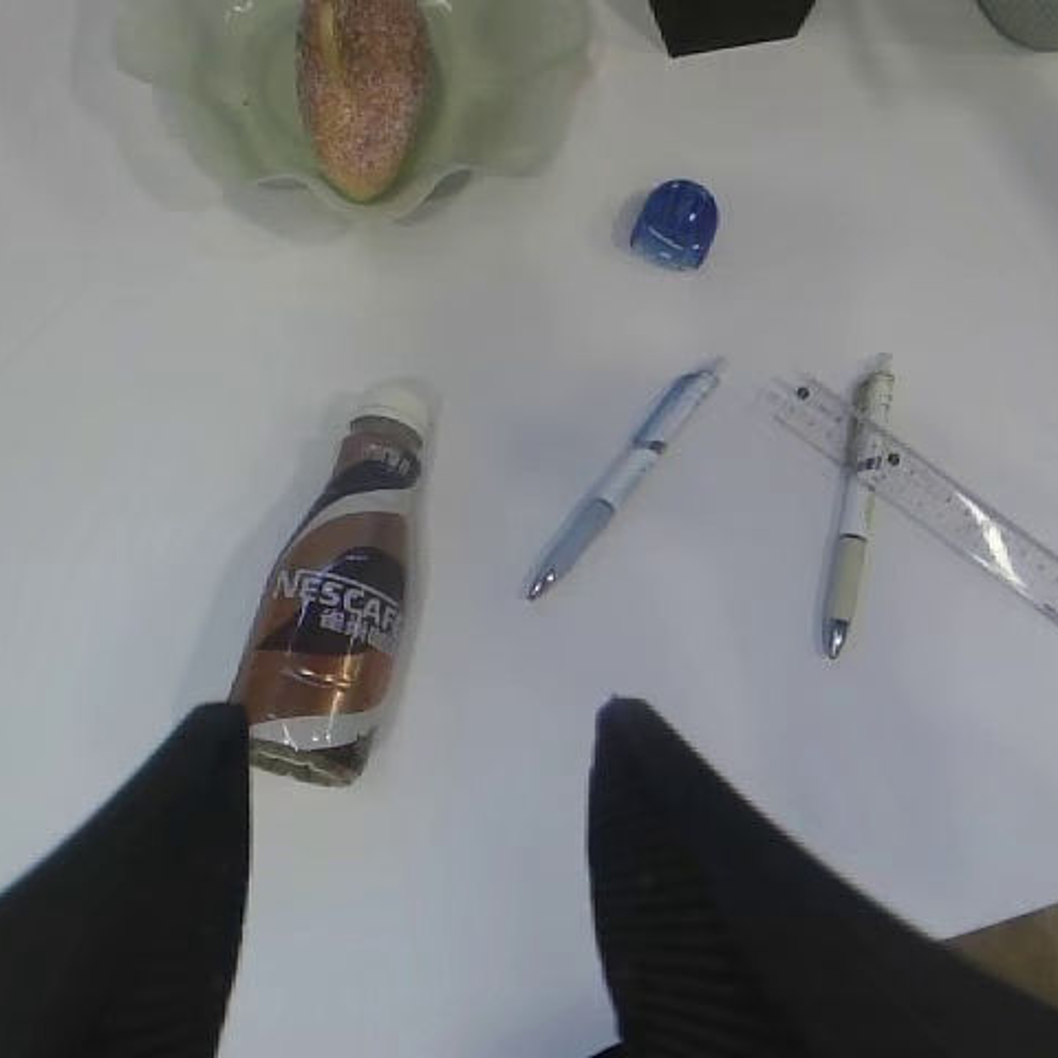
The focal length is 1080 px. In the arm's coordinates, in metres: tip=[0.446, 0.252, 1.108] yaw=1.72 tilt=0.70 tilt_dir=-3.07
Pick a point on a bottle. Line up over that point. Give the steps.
Bottle: pixel (327, 629)
Spot straight below the gripper: (353, 839)
Error right in the image ≈ -0.012 m
Error up in the image ≈ 0.073 m
Image right, in the arm's axes = (cos(yaw), sin(yaw)) = (cos(1.72), sin(1.72)) = (-0.149, 0.989)
Image up, in the arm's axes = (-sin(yaw), cos(yaw)) = (-0.989, -0.149)
Move = error right * image right + error up * image up = -0.012 * (-0.149, 0.989) + 0.073 * (-0.989, -0.149) = (-0.070, -0.023) m
New position = tip + move = (0.446, 0.252) + (-0.070, -0.023) = (0.376, 0.229) m
Distance to move = sqrt((-0.070)^2 + (-0.023)^2) = 0.074 m
Lined up already (within 0.02 m)? 0.074 >= 0.02, so no
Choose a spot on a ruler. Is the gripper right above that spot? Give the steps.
Ruler: pixel (807, 406)
Spot straight below the gripper: (353, 839)
Error right in the image ≈ 0.205 m
Error up in the image ≈ 0.194 m
Image right, in the arm's axes = (cos(yaw), sin(yaw)) = (cos(1.72), sin(1.72)) = (-0.149, 0.989)
Image up, in the arm's axes = (-sin(yaw), cos(yaw)) = (-0.989, -0.149)
Move = error right * image right + error up * image up = 0.205 * (-0.149, 0.989) + 0.194 * (-0.989, -0.149) = (-0.222, 0.174) m
New position = tip + move = (0.446, 0.252) + (-0.222, 0.174) = (0.224, 0.426) m
Distance to move = sqrt((-0.222)^2 + 0.174^2) = 0.282 m
Lined up (within 0.02 m)? 0.282 >= 0.02, so no
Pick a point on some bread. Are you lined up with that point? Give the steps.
Bread: pixel (362, 49)
Spot straight below the gripper: (353, 839)
Error right in the image ≈ -0.007 m
Error up in the image ≈ 0.332 m
Image right, in the arm's axes = (cos(yaw), sin(yaw)) = (cos(1.72), sin(1.72)) = (-0.149, 0.989)
Image up, in the arm's axes = (-sin(yaw), cos(yaw)) = (-0.989, -0.149)
Move = error right * image right + error up * image up = -0.007 * (-0.149, 0.989) + 0.332 * (-0.989, -0.149) = (-0.327, -0.056) m
New position = tip + move = (0.446, 0.252) + (-0.327, -0.056) = (0.119, 0.196) m
Distance to move = sqrt((-0.327)^2 + (-0.056)^2) = 0.332 m
Lined up (within 0.02 m)? 0.332 >= 0.02, so no
